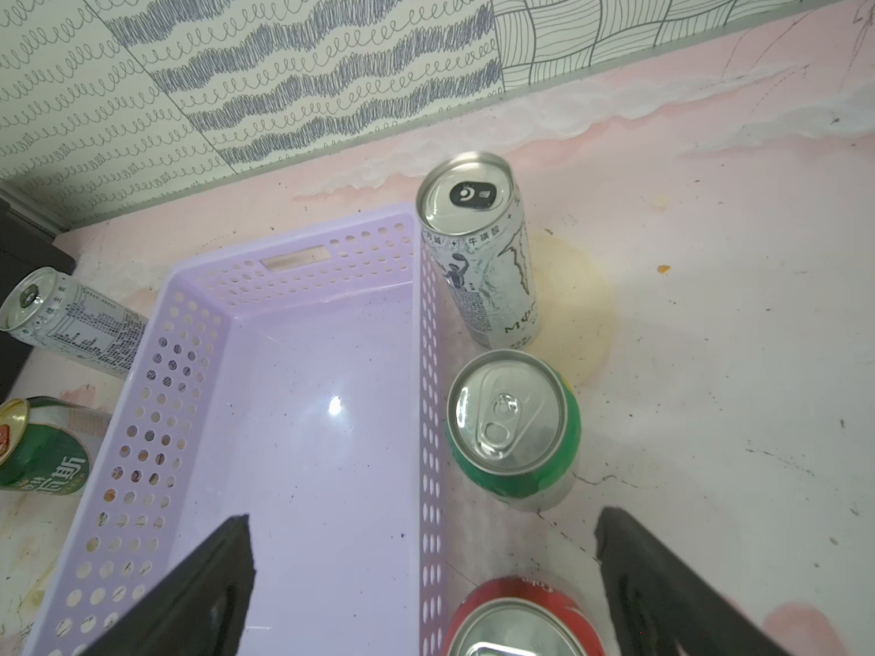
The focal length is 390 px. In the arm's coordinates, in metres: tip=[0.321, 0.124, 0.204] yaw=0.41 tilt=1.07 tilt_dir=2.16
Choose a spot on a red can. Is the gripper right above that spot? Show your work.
Red can: pixel (522, 621)
Going straight down, the gripper lands at: (516, 565)
Gap right in the picture ≈ 0.013 m
Gap up in the picture ≈ -0.020 m
Picture right, in the arm's axes = (cos(yaw), sin(yaw)) = (cos(0.41), sin(0.41)) = (0.917, 0.399)
Picture up, in the arm's axes = (-sin(yaw), cos(yaw)) = (-0.399, 0.917)
Move = gap right × picture right + gap up × picture up = 0.013 × (0.917, 0.399) + (-0.020) × (-0.399, 0.917) = (0.020, -0.013) m
Target = tip + move = (0.321, 0.124) + (0.020, -0.013) = (0.341, 0.111) m
Length of the move = √(0.020² + (-0.013)²) = 0.024 m
Lined up (within 0.02 m)? 0.024 ≥ 0.02, so no
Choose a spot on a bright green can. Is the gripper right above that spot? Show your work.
Bright green can: pixel (511, 429)
Going straight down, the gripper lands at: (516, 565)
Gap right in the picture ≈ 0.017 m
Gap up in the picture ≈ 0.045 m
Picture right, in the arm's axes = (cos(yaw), sin(yaw)) = (cos(0.41), sin(0.41)) = (0.917, 0.399)
Picture up, in the arm's axes = (-sin(yaw), cos(yaw)) = (-0.399, 0.917)
Move = gap right × picture right + gap up × picture up = 0.017 × (0.917, 0.399) + 0.045 × (-0.399, 0.917) = (-0.002, 0.048) m
Target = tip + move = (0.321, 0.124) + (-0.002, 0.048) = (0.319, 0.172) m
Length of the move = √((-0.002)² + 0.048²) = 0.048 m
Lined up (within 0.02 m)? 0.048 ≥ 0.02, so no
